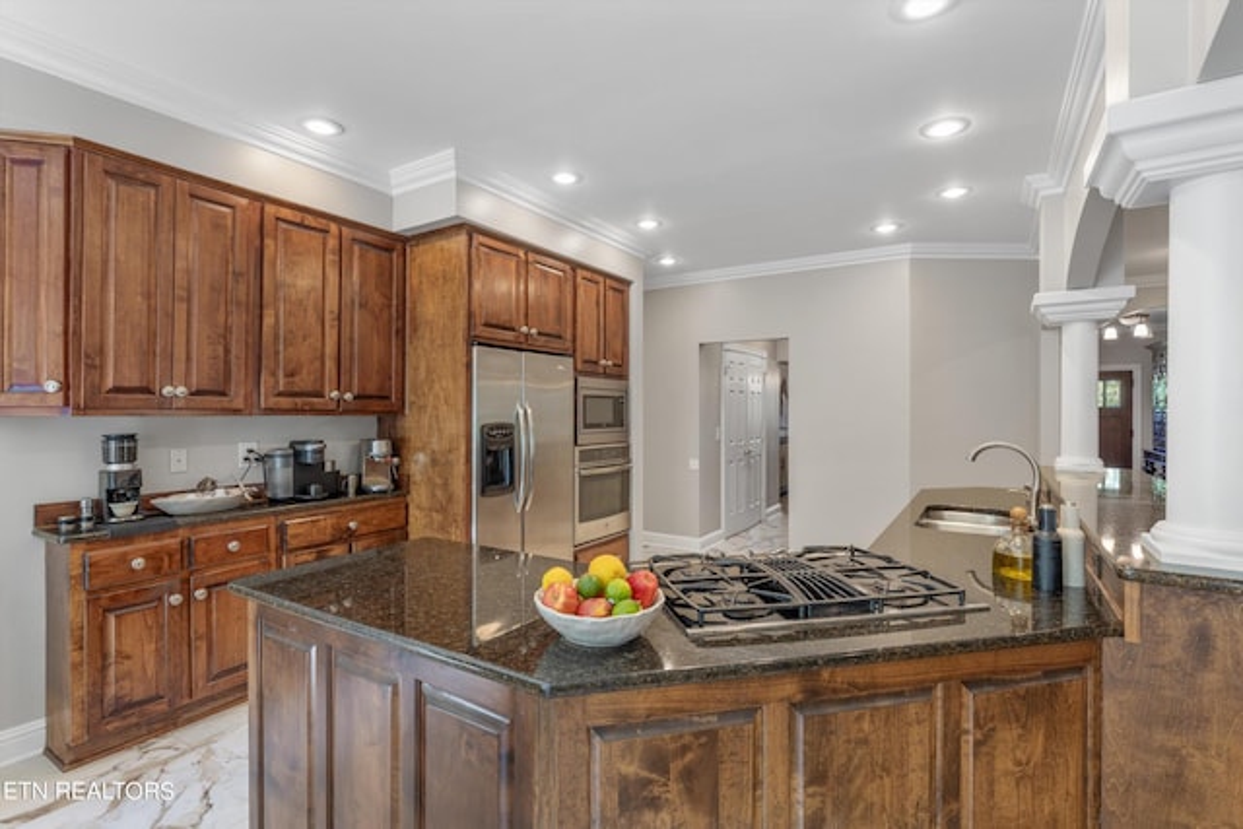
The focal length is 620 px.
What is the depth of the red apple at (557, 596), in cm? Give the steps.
Edge pixels: (540, 599), (579, 599)
Physical size ≈ 7.9 cm
Size in pixels = 579 − 540 = 39 px
Depth = focal length × physical size / size in pixels = 620 × 7.9 / 39 = 125.6 cm
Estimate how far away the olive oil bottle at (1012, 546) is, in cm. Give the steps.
Edge pixels: (1012, 507), (1012, 597)
Physical size ≈ 24.9 cm
Size in pixels = 597 − 507 = 90 px
Depth = focal length × physical size / size in pixels = 620 × 24.9 / 90 = 171.5 cm
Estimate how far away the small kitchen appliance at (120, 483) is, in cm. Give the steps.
Edge pixels: (120, 433), (120, 521)
Physical size ≈ 37.0 cm
Size in pixels = 521 − 433 = 88 px
Depth = focal length × physical size / size in pixels = 620 × 37.0 / 88 = 260.7 cm
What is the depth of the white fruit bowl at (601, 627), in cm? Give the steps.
Edge pixels: (533, 603), (664, 607)
Physical size ≈ 25.8 cm
Size in pixels = √((664 − 533)² + (607 − 603)²) = 131 px
Depth = focal length × physical size / size in pixels = 620 × 25.8 / 131 = 122.1 cm
